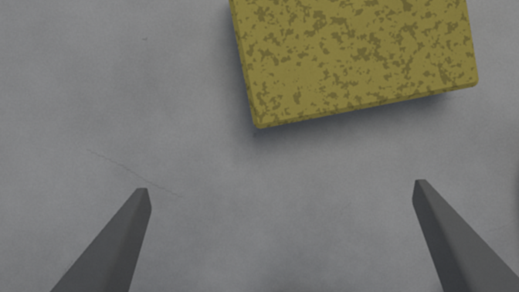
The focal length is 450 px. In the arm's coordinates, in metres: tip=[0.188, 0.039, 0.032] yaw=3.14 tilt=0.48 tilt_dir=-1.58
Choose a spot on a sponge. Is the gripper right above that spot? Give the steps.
Sponge: at (354, 32)
Where the gripper would land: (279, 151)
Offset right in the image ≈ 0.030 m
Offset up in the image ≈ 0.050 m
Image right, in the arm's axes = (cos(yaw), sin(yaw)) = (cos(3.14), sin(3.14)) = (-1.000, 0.002)
Image up, in the arm's axes = (-sin(yaw), cos(yaw)) = (-0.002, -1.000)
Move = offset right × image right + offset up × image up = 0.030 × (-1.000, 0.002) + 0.050 × (-0.002, -1.000) = (-0.030, -0.050) m
Goal = tip + move = (0.188, 0.039) + (-0.030, -0.050) = (0.158, -0.011) m
Distance to move = √((-0.030)² + (-0.050)²) = 0.058 m
Lined up (within 0.02 m)? 0.058 ≥ 0.02, so no
